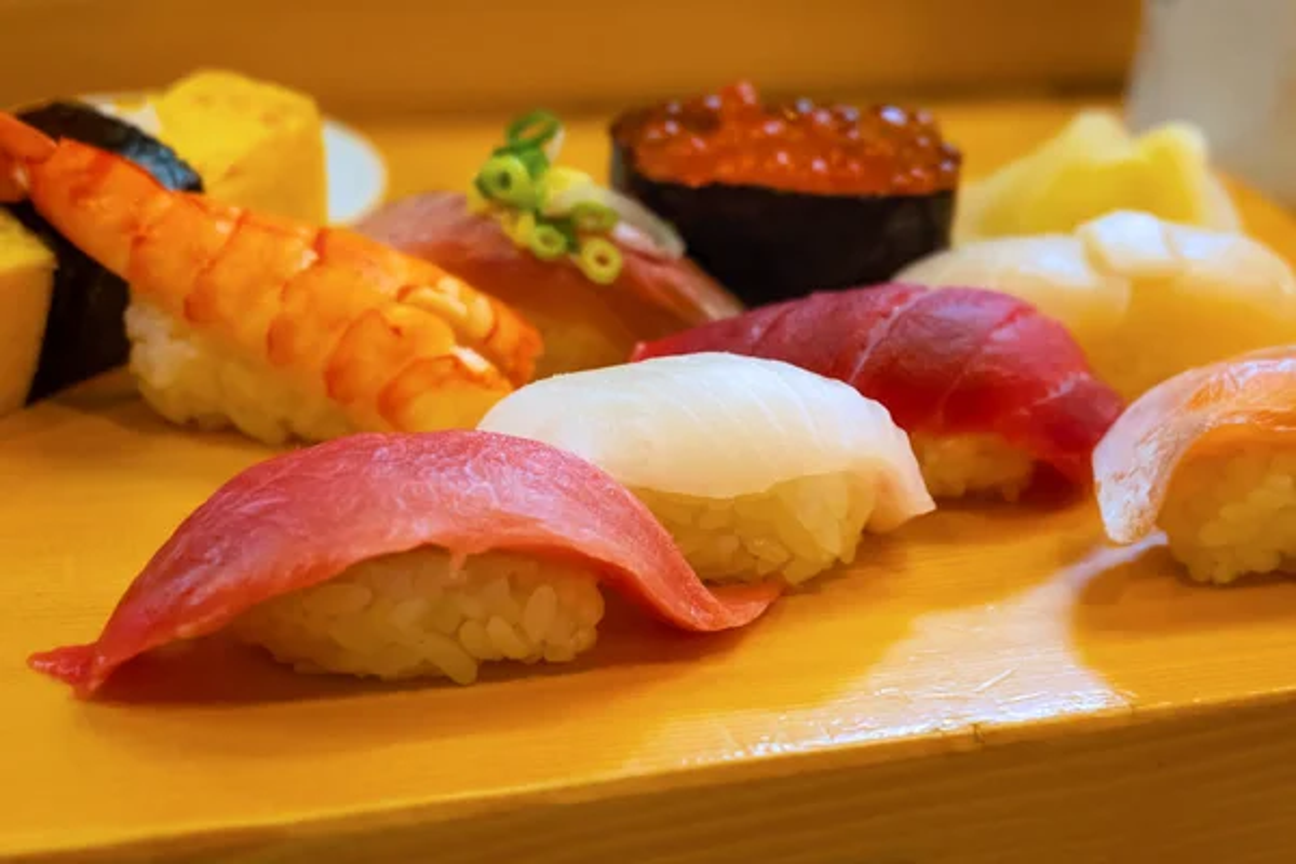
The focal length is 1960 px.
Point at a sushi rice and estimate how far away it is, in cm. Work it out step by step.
Location: (430, 616)
Edges: (232, 629), (599, 603)
Span in the image = √((599 − 232)² + (629 − 603)²) = 368 px
Real span ≈ 3.9 cm
Depth = focal length × real span ÷ span in the image = 1960 × 3.9 ÷ 368 = 20.8 cm
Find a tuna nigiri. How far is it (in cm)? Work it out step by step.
Location: (407, 560)
Edges: (37, 657), (776, 586)
Span in the image = √((776 − 37)² + (657 − 586)²) = 742 px
Real span ≈ 7.9 cm
Depth = focal length × real span ÷ span in the image = 1960 × 7.9 ÷ 742 = 20.9 cm
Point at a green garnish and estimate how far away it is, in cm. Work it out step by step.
Location: (547, 199)
Edges: (502, 145), (614, 279)
Span in the image = √((614 − 502)² + (279 − 145)²) = 175 px
Real span ≈ 2.5 cm
Depth = focal length × real span ÷ span in the image = 1960 × 2.5 ÷ 175 = 28.0 cm
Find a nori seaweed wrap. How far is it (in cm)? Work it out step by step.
Location: (789, 186)
Edges: (612, 165), (953, 212)
Span in the image = √((953 − 612)² + (212 − 165)²) = 344 px
Real span ≈ 5.0 cm
Depth = focal length × real span ÷ span in the image = 1960 × 5.0 ÷ 344 = 28.5 cm
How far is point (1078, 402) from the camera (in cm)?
24.7
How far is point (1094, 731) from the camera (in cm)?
20.9
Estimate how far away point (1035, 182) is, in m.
0.31
